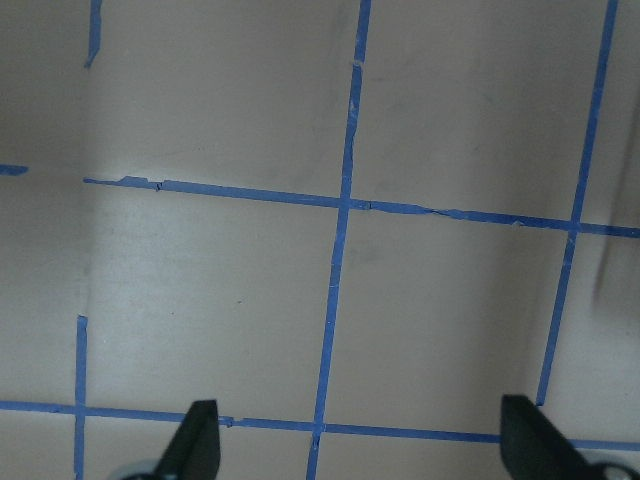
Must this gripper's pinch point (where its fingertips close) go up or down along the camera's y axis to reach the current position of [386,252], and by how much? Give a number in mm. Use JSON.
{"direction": "up", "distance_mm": 45}

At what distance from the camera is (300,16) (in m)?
0.428

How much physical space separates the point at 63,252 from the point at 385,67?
0.356 metres

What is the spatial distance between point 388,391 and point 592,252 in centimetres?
25.5

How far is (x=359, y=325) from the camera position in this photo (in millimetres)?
478

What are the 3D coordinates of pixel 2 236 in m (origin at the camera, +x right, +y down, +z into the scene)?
(-0.307, -0.003, 0.444)

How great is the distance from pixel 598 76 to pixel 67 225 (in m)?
0.534

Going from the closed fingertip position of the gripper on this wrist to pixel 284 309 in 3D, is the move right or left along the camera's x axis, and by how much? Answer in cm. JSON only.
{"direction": "left", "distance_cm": 5.0}

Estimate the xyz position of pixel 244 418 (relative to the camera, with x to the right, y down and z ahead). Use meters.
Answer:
(-0.081, 0.187, 0.487)

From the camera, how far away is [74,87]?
0.427 meters

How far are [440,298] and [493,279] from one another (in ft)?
0.190

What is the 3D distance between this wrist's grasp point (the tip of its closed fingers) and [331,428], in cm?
36.3

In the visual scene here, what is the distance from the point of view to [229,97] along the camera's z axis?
1.429ft

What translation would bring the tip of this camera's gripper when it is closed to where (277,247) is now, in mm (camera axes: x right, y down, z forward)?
(-56, -50, 300)

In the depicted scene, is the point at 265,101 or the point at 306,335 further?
the point at 306,335

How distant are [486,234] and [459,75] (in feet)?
0.517

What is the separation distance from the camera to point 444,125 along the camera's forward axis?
450mm

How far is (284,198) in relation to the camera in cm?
45.3

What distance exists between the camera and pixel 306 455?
1.632 feet

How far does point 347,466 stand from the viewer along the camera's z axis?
0.502 m

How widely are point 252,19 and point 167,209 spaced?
0.636 feet

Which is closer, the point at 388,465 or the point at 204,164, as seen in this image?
the point at 204,164

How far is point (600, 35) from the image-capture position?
44.5 cm

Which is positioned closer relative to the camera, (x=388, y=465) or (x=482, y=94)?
(x=482, y=94)

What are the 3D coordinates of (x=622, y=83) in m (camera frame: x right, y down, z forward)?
(0.294, -0.154, 0.453)
